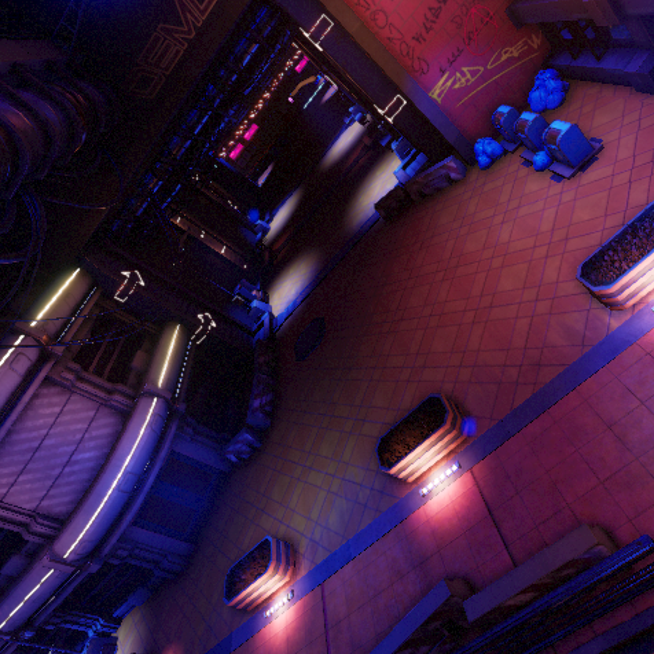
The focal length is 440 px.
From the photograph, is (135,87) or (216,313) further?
(216,313)

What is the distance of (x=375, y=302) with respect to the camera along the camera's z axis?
16451mm

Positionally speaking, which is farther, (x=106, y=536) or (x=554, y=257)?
(x=106, y=536)

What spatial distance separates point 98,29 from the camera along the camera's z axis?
14.5 m

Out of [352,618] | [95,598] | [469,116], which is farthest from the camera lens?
[95,598]

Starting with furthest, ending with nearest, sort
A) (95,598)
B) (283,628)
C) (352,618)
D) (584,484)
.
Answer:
1. (95,598)
2. (283,628)
3. (352,618)
4. (584,484)

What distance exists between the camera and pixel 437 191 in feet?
56.1

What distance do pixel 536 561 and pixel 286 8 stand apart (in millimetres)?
17156

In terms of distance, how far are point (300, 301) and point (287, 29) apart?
1230 cm

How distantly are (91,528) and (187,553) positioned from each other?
4.12m

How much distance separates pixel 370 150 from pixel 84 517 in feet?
75.7

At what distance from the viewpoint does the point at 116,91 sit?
15.4 m

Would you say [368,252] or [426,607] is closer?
[426,607]

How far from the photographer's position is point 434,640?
26.3 feet

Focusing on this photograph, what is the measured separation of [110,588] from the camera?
18.5 m

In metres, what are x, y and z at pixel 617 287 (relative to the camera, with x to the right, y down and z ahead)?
(5.60, -0.77, 8.17)

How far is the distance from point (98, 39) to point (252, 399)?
13.9 meters

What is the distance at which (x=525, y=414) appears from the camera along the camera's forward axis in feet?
30.2

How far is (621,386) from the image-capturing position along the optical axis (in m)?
7.94

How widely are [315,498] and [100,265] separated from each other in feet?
44.6

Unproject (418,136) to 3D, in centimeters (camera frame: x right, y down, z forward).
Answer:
(377, -780, 1743)

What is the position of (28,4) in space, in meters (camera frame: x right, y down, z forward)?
(-9.54, -10.36, 14.06)

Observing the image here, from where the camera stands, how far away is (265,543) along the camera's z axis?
1290 cm
